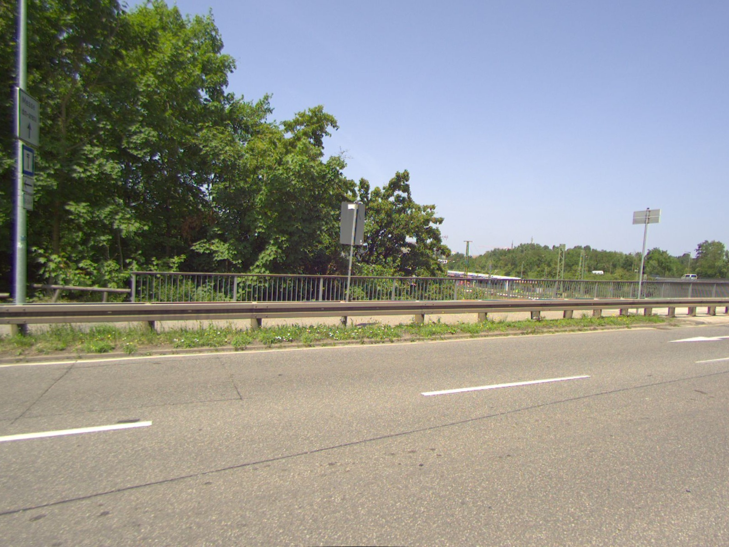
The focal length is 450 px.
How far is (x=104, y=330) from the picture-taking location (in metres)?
7.88

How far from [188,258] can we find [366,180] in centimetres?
701

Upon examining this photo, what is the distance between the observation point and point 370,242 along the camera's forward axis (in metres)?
18.3

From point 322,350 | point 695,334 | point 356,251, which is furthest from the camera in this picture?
point 356,251

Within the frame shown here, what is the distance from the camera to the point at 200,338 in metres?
8.16

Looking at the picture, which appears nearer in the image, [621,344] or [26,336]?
[26,336]

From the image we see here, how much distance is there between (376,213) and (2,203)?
448 inches

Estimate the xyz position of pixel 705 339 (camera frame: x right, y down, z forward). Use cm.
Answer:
(820, 152, 1083)

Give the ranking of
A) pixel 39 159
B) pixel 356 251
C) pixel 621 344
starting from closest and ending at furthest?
pixel 621 344
pixel 39 159
pixel 356 251

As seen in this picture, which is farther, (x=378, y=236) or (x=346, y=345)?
(x=378, y=236)

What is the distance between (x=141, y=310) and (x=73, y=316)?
1.05 m

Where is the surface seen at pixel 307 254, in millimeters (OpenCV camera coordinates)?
(-2256, -741, 17798)

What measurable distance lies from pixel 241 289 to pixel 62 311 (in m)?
5.61

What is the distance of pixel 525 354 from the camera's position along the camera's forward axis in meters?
8.12

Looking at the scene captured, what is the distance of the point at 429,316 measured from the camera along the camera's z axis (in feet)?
40.6

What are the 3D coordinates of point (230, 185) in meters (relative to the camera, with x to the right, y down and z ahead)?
(-4.16, -2.62, 13.88)

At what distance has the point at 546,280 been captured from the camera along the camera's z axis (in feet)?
55.0

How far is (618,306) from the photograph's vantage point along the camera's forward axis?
578 inches

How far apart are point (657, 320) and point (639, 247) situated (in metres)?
2.32

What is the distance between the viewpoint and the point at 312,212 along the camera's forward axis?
513 inches

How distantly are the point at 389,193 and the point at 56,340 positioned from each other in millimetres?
13133

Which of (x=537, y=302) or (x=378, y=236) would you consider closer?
(x=537, y=302)

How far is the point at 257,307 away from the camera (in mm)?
8965
